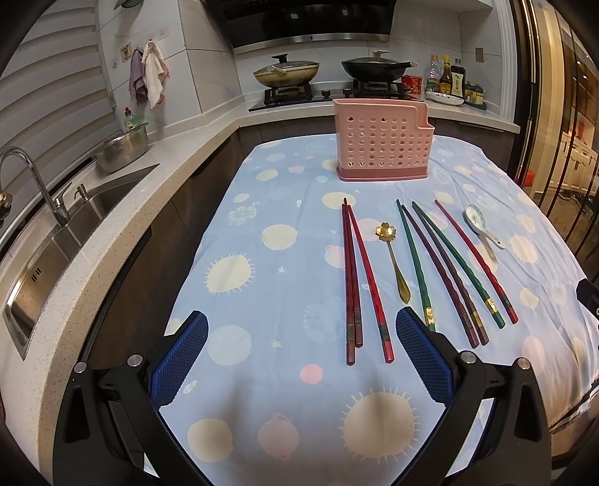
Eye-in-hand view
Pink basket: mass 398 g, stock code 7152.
In terms of depth, which comes first from the camera: the spot at (236, 140) or the spot at (205, 188)?
Answer:
The spot at (205, 188)
Less than 10 cm between the lens and the gold flower-headed spoon at (393, 258)? Yes or no?
Answer:
No
At what distance from the camera does the pink perforated utensil holder at (382, 144) appear?
Answer:
Approx. 35.9 cm
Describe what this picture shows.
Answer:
A gripper reaches over a kitchen table with a spotted light blue cloth, on which chopsticks, two spoons and a pink basket are laid out, with a sink and stove around it.
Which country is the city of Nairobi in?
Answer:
Kenya
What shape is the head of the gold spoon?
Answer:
The head of the gold spoon is shaped like a flower.
Is the white ceramic spoon at (481, 224) less than 13 cm away from where the picture was taken? Yes or no?
Answer:
No
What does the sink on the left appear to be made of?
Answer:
Stainless steel or similar metal
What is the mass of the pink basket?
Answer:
The pink basket has a mass of 398 g.
